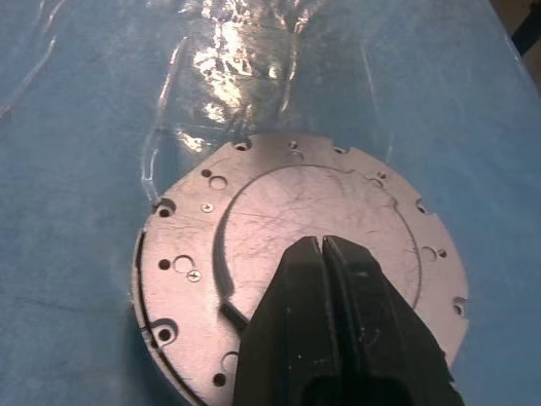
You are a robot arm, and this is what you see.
The distance between the lens and the lid at (286,232) is 11.2 centimetres.
Relative to the camera, the spot at (217,58) sits at a depth of 19.6 centimetres.
Relative to the camera, the spot at (140,391) sits at a depth of 11.1 centimetres.
Between the spot at (144,125) and the spot at (172,204), the lens is nearest to the spot at (172,204).
The spot at (40,246) sits 12.9 centimetres from the camera.
From the lens, the spot at (156,262) is about 10.4 centimetres away.
